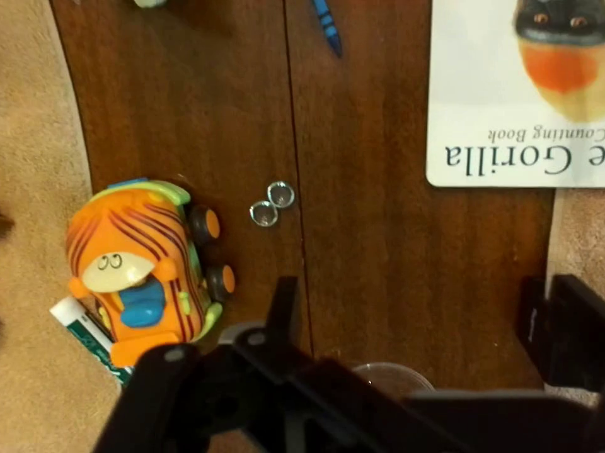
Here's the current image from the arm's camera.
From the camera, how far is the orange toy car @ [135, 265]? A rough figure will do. 29 cm.
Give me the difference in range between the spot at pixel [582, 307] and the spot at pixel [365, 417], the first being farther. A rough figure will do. 5 cm.
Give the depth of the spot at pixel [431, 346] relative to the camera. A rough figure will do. 35 cm.
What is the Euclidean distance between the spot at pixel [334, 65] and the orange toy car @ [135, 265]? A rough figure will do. 18 cm.
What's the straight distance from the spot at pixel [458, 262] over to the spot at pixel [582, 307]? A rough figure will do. 20 cm.
